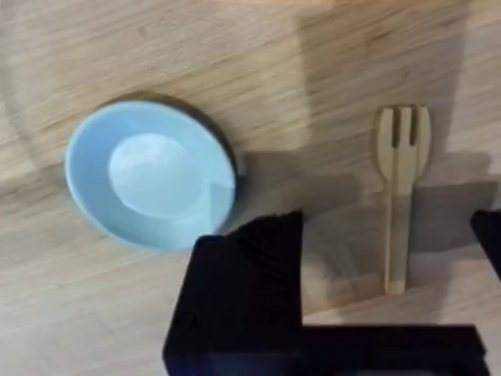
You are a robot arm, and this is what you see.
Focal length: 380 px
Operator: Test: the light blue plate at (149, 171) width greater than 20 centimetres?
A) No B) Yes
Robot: A) No
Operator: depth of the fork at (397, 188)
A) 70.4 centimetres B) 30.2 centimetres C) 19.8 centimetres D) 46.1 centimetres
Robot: C) 19.8 centimetres
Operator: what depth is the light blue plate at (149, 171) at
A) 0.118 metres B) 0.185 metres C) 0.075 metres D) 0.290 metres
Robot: B) 0.185 metres
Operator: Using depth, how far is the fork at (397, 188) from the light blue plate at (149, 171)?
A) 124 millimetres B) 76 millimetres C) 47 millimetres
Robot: A) 124 millimetres
